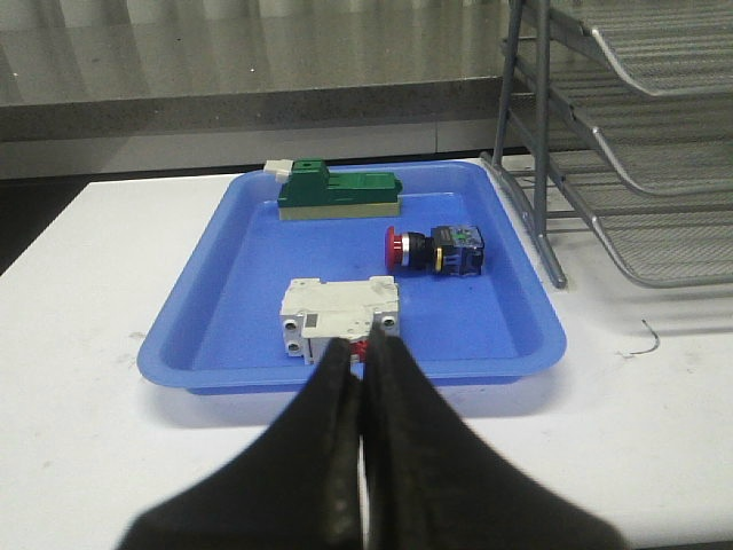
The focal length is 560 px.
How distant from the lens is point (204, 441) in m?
0.323

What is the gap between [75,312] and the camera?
442 millimetres

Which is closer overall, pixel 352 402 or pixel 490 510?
pixel 490 510

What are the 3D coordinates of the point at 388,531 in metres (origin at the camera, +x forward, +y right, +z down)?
(0.077, 0.003, 0.038)

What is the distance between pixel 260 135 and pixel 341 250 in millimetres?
238

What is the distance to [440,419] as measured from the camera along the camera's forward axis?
0.276ft

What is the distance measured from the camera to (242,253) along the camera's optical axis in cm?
50.1

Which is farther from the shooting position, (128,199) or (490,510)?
(128,199)

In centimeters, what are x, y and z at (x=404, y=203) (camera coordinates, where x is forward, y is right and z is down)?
(57.5, 3.8, -4.8)

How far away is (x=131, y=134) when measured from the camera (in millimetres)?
656

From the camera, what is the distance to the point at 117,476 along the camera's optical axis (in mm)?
307

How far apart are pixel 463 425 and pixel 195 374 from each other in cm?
27.1

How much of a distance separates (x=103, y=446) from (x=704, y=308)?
40.5 cm

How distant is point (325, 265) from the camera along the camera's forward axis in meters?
0.479

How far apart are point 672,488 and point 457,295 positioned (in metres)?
0.189

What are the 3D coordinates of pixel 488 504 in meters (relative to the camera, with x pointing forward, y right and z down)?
(0.062, 0.013, 0.028)

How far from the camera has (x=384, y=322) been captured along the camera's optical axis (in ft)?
1.174

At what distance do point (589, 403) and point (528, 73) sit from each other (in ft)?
1.008

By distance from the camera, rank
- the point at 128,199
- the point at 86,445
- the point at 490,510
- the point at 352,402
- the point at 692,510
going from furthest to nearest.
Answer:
the point at 128,199, the point at 86,445, the point at 692,510, the point at 352,402, the point at 490,510

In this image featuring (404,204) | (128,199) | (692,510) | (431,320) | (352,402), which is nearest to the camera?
(352,402)

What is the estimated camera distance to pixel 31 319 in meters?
0.438

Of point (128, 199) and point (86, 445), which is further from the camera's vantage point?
point (128, 199)

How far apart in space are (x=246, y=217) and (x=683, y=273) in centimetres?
38.3
